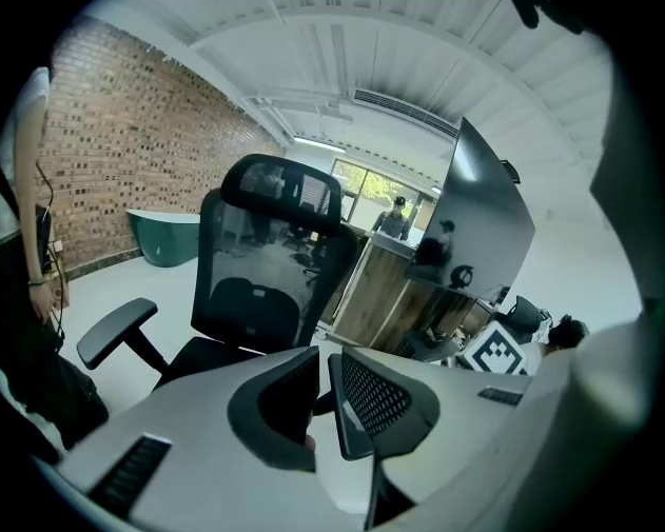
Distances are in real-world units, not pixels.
Point (x=190, y=301) and point (x=375, y=275) are 166cm apart.
Of point (x=276, y=357) and point (x=436, y=315), nearest the camera position is point (x=276, y=357).
Weighing point (x=364, y=205) against point (x=190, y=301) for camera distance, the nearer is point (x=190, y=301).
Comparing point (x=348, y=249) with point (x=375, y=275), the nearer to the camera is point (x=348, y=249).
The camera's distance to point (x=259, y=146) comes out to 285cm.
